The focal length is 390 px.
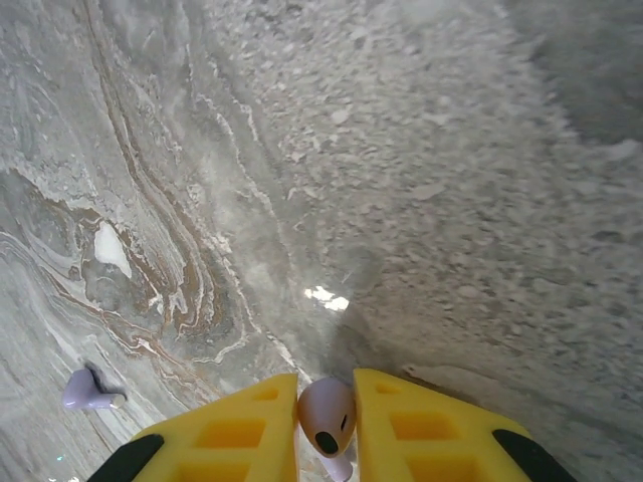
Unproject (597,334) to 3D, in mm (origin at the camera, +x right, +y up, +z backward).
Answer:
(46, -16, -65)

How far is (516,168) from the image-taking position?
6.4 cm

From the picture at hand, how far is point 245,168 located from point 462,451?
7.3 cm

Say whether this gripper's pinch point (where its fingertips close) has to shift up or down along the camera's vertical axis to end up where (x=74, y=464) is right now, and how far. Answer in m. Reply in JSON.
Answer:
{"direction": "down", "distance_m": 0.092}

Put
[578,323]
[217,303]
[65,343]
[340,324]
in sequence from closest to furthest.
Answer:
[578,323] < [340,324] < [217,303] < [65,343]

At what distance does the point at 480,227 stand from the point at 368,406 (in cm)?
3.8

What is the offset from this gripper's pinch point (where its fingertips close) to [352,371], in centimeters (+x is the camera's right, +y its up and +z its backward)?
(0.6, 0.4, -0.1)

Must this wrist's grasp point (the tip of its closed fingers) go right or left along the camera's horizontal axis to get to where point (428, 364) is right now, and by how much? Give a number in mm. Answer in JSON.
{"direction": "right", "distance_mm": 21}

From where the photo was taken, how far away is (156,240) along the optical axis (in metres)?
0.12

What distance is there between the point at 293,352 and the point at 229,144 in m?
0.06

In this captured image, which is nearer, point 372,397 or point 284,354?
point 372,397

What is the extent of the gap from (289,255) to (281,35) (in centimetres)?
4.8

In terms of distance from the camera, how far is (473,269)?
0.07 metres

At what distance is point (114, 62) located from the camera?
0.11m

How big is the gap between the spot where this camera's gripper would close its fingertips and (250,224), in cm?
4.4

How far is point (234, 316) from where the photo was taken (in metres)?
0.11

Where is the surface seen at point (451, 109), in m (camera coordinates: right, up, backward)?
(0.022, 0.023, -0.067)

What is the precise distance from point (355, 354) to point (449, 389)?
22mm

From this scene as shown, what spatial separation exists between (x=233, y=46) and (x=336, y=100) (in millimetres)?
29

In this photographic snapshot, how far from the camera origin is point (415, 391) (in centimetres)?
7.7

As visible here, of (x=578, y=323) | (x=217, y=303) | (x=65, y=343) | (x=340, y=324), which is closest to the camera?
(x=578, y=323)

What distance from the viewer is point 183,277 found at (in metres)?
0.12

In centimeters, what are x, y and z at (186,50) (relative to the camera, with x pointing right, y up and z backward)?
(-3.3, 4.6, -9.5)

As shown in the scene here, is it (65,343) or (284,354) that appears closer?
(284,354)

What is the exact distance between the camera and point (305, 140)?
84mm

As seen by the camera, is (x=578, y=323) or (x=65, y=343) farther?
(x=65, y=343)

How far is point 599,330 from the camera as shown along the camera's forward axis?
0.212ft
